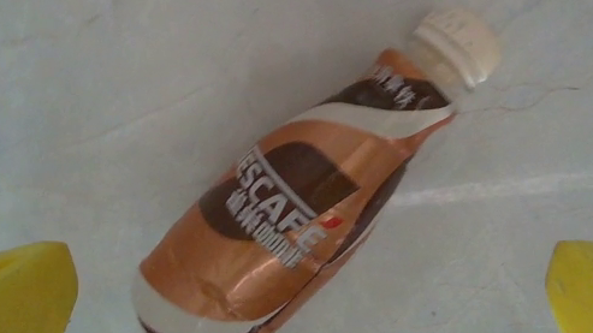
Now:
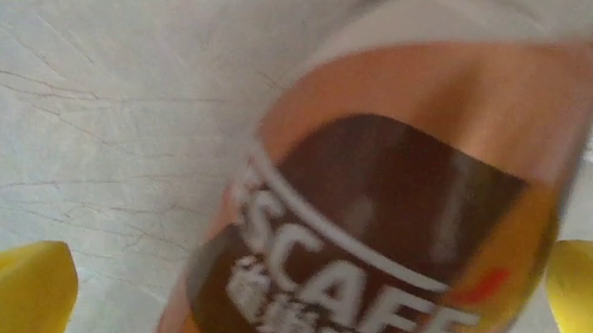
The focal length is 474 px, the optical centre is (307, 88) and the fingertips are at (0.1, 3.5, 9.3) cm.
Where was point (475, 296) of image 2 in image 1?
[326, 225]
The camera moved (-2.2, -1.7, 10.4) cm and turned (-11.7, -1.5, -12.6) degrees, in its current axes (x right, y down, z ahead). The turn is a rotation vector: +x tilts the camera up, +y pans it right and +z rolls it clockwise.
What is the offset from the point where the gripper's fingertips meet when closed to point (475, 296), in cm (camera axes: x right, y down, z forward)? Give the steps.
Match in image 1: (326, 225)
Lens distortion: small
With the camera's turn undone = (326, 225) rotated by (11.7, 1.5, 12.6) degrees = (319, 128)
Disparity in y = 128 - 296 = -168 px
Pixels from centre = 128 - 88 = 40 px
Depth = (focal length * move down - pixels from centre * move ahead) / disparity = (474 * (-1.7) - 40 * 10.4) / (-168) = (-805.8 - 416) / (-168) = -1221.8 / (-168) = 7.3 cm
Right of the camera = (x - centre x) * depth / focal length = (475 - 307) * 7.3 / 474 = 2.6 cm
Down from the camera = (y - centre y) * depth / focal length = (296 - 88) * 7.3 / 474 = 3.2 cm
Offset = (right, down, depth) - fingertips = (2.6, 3.2, 7.3) - (0.1, 3.5, 9.3) = (2.5, -0.3, -2.0) cm
If I closed now, would that point be between the fingertips? maybe
